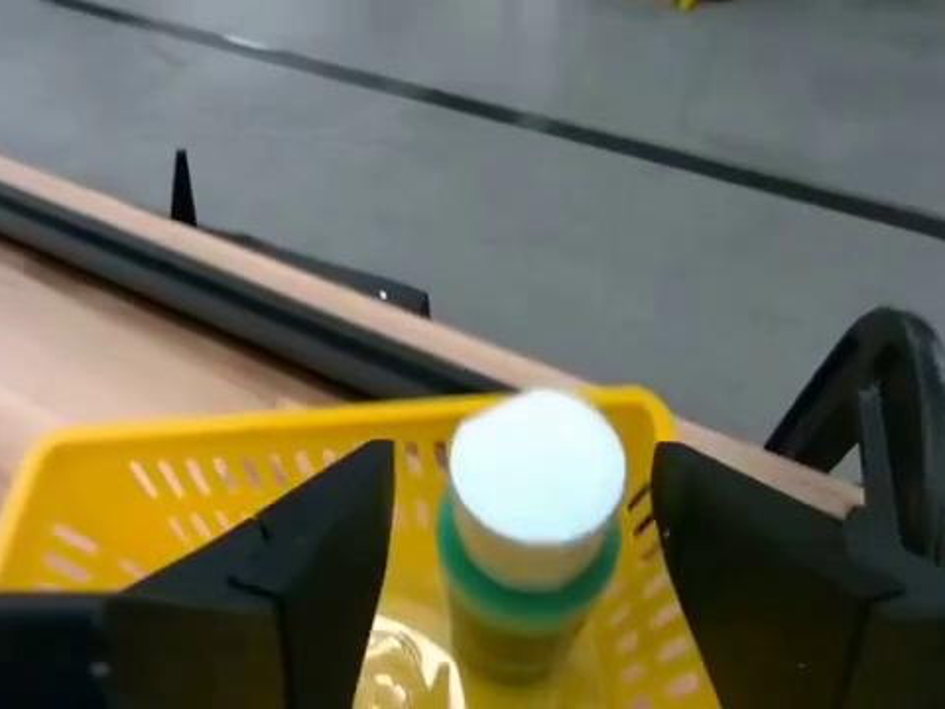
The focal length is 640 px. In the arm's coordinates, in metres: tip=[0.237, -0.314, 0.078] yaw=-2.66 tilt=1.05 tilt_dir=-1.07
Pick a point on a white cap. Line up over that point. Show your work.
White cap: pixel (528, 516)
Where the gripper would land: (527, 467)
Offset right in the picture ≈ -0.001 m
Offset up in the picture ≈ -0.014 m
Picture right, in the arm's axes = (cos(yaw), sin(yaw)) = (cos(-2.66), sin(-2.66)) = (-0.886, -0.463)
Picture up, in the arm's axes = (-sin(yaw), cos(yaw)) = (0.463, -0.886)
Move = offset right × picture right + offset up × picture up = -0.001 × (-0.886, -0.463) + (-0.014) × (0.463, -0.886) = (-0.006, 0.013) m
New position = tip + move = (0.237, -0.314) + (-0.006, 0.013) = (0.231, -0.301) m
Distance to move = √((-0.006)² + 0.013²) = 0.014 m
Lined up already (within 0.02 m)? 0.014 < 0.02, so yes
